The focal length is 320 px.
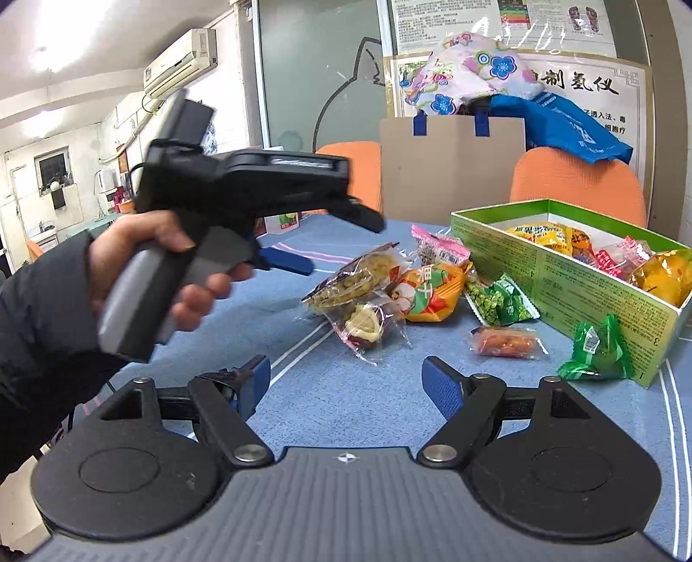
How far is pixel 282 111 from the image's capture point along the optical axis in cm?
135.3

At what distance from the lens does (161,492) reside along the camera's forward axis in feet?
0.129

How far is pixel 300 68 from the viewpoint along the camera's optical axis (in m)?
1.199

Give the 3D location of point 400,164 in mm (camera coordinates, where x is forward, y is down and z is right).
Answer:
(864, -331, 143)

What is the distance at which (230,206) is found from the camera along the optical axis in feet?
0.613

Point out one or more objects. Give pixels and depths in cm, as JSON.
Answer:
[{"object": "orange packet", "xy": [433, 294], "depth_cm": 27.2}, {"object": "green pea packet", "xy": [502, 303], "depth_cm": 24.8}, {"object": "pink packet", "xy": [437, 251], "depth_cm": 31.3}, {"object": "green triangular packet", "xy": [597, 350], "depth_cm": 16.9}, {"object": "blue cloth", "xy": [337, 389], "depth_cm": 21.4}, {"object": "small orange-red packet", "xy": [506, 342], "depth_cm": 21.7}]

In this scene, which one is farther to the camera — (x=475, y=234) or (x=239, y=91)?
(x=239, y=91)

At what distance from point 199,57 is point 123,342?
191.7 cm

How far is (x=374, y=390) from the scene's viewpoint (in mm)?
211

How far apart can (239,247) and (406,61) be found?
106.1 centimetres

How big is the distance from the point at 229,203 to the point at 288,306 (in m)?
0.162

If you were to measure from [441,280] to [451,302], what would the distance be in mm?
25

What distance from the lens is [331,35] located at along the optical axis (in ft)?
3.425

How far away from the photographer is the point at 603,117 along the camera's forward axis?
0.652 metres

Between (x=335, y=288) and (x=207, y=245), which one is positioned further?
(x=335, y=288)

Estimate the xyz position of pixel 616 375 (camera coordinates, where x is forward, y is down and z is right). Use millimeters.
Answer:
(167, 68, 193)

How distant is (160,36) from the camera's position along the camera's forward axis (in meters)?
1.287

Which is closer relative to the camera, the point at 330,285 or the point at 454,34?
the point at 330,285
